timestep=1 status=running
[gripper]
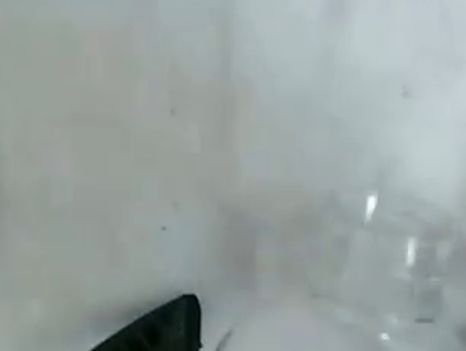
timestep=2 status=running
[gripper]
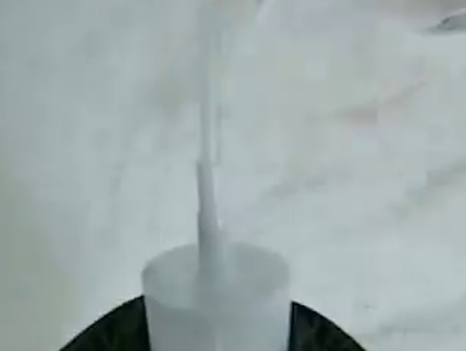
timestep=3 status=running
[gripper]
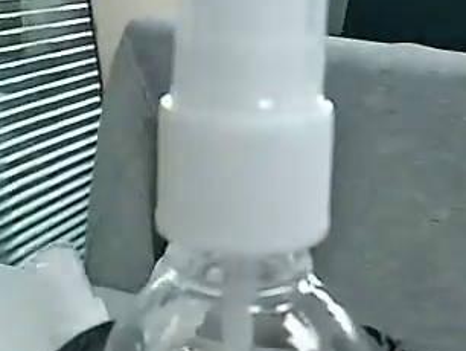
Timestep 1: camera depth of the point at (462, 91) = 10.6 cm.
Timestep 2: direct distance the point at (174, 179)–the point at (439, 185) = 8.9 cm.
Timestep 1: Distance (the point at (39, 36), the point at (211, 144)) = 3.0 cm.
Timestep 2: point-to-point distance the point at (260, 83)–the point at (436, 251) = 8.4 cm.
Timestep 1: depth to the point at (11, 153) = 11.3 cm.
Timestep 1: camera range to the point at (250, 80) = 10.8 cm.
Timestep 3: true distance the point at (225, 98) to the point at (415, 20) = 57.6 cm.
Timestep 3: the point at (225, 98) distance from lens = 9.9 cm.
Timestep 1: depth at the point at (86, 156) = 11.3 cm.
